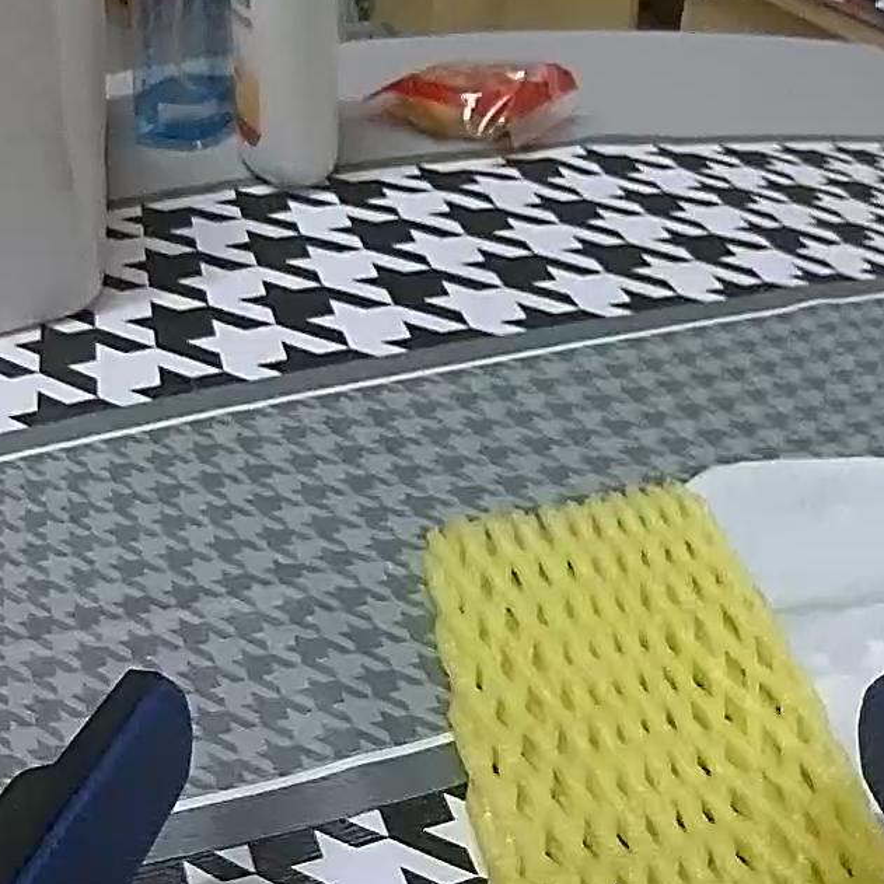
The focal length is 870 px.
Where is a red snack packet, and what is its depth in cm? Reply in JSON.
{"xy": [488, 102], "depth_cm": 33.0}
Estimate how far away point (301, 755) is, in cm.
14.6
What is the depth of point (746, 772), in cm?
14.1
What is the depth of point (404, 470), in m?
0.203
